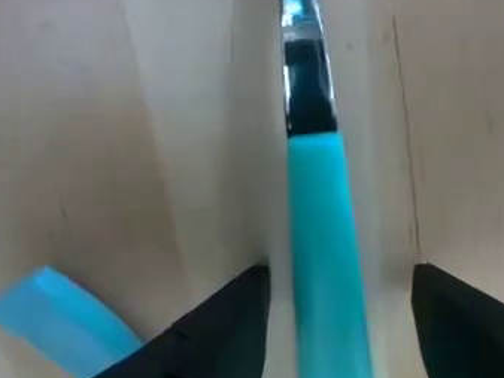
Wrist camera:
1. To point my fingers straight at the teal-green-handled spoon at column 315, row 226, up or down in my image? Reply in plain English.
Aiming the end effector at the teal-green-handled spoon at column 315, row 226 requires, in the camera image, a move up.
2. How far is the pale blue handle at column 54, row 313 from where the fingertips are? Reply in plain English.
Distance from the fingertips to the pale blue handle at column 54, row 313: 6.1 cm.
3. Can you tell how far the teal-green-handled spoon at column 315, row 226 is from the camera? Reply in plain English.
The teal-green-handled spoon at column 315, row 226 lies at roughly 8.7 cm from the camera.
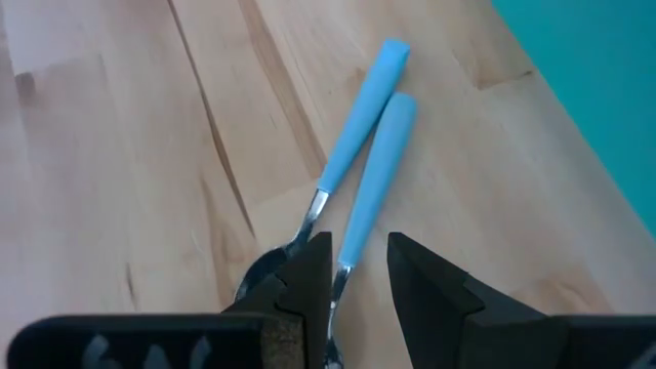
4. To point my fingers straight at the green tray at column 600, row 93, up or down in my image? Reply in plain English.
Aiming the end effector at the green tray at column 600, row 93 requires, in the camera image, a move up.
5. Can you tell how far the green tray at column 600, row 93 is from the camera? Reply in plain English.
The green tray at column 600, row 93 lies at roughly 14.6 cm from the camera.
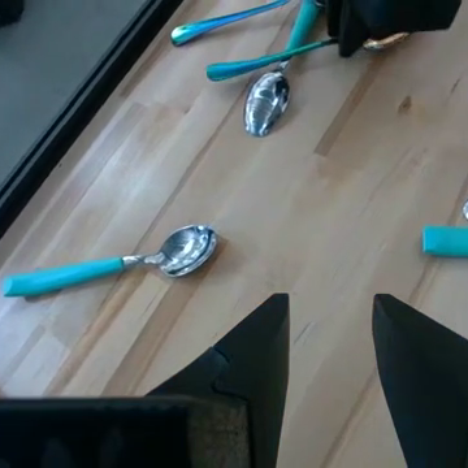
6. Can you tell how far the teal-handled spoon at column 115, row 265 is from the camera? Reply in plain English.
The teal-handled spoon at column 115, row 265 lies at roughly 33.9 cm from the camera.
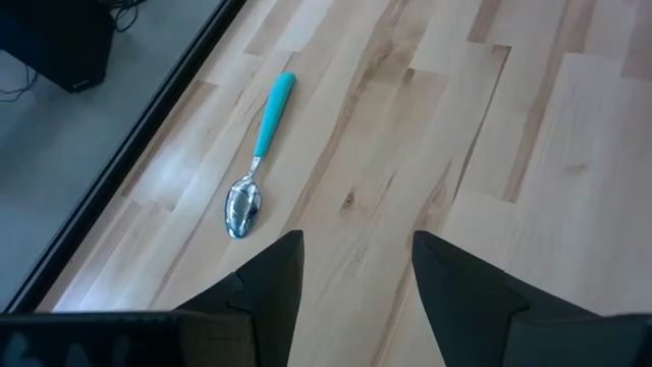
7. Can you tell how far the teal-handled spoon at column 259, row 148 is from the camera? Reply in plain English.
The teal-handled spoon at column 259, row 148 lies at roughly 34.2 cm from the camera.
